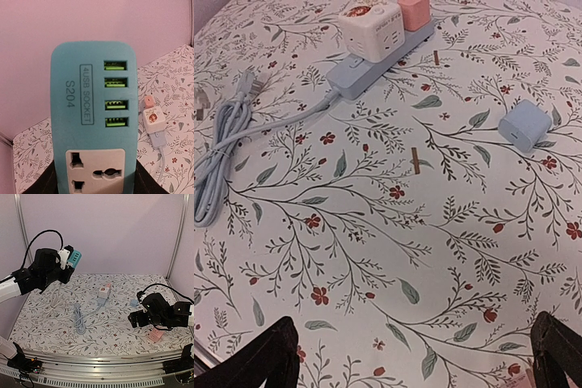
gripper advance to level with the loose plug near (250, 81) (cm) ... 29.3
the loose plug near (250, 81) side relative to gripper (left/right) ... left
